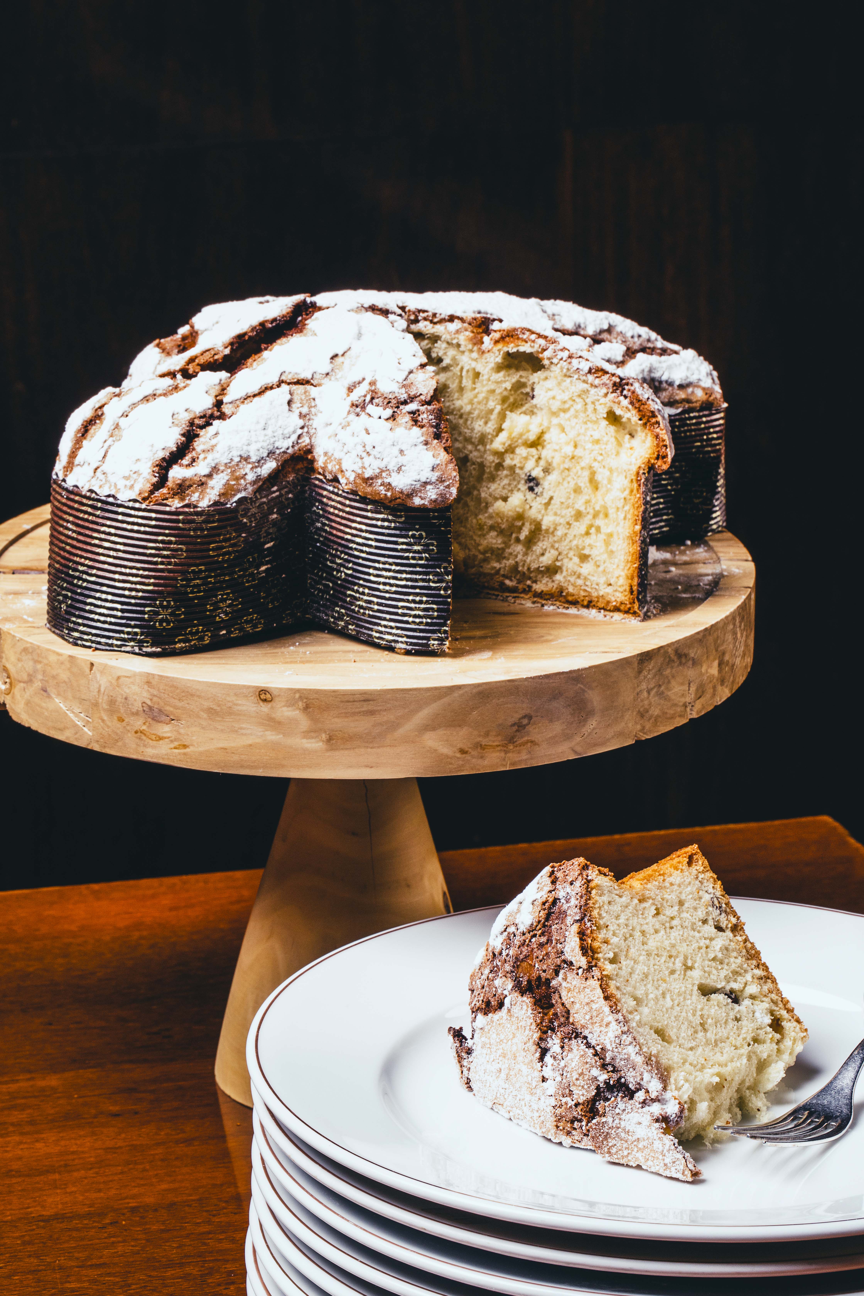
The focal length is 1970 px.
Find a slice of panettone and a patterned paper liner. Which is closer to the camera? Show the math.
Slice of panettone: at (626, 1012), depth ≈ 64.1 cm
Patterned paper liner: at (246, 570), depth ≈ 82.0 cm
Depths: 64.1 < 82.0
Closer: slice of panettone
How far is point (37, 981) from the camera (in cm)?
95.0
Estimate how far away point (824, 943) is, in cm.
71.8
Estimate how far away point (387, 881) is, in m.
0.876
